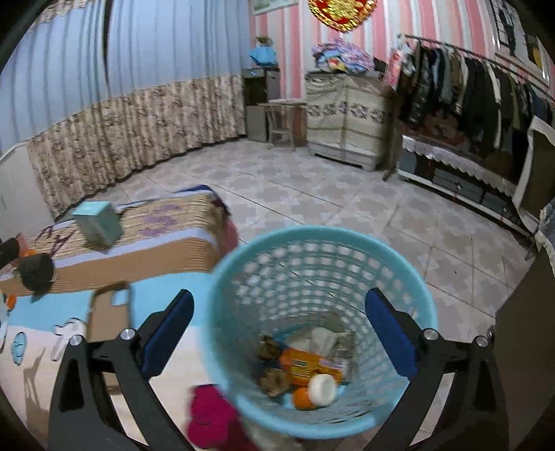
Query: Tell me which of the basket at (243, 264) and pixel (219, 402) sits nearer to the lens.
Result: pixel (219, 402)
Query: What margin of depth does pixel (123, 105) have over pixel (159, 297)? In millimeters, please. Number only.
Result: 1320
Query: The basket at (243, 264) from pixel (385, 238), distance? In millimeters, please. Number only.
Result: 1000
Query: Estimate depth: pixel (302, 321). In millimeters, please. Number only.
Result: 376
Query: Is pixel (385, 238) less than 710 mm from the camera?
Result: nope
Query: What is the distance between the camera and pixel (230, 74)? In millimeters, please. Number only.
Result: 2245
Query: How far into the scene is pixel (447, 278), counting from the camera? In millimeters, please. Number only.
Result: 773
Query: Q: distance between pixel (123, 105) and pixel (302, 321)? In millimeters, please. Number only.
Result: 2527
